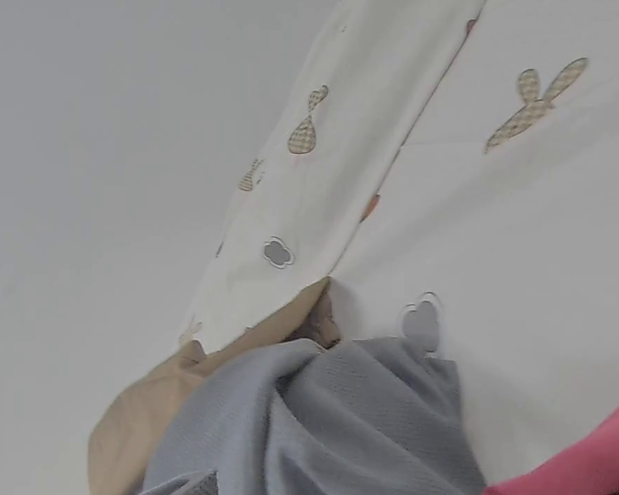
(1) distance from camera to the spot at pixel column 592, row 242?
Solution: 12.2 centimeters, roughly.
(2) distance from camera to the spot at pixel column 481, row 187?
Solution: 20.2 centimeters, roughly.
(3) distance from camera to the spot at pixel column 591, row 108?
Solution: 14.5 centimeters, roughly.
(4) distance from camera to the spot at pixel column 456, row 452?
Solution: 12.7 centimeters, roughly.
(5) distance from camera to the spot at pixel column 325, row 12?
Solution: 78.8 centimeters, roughly.
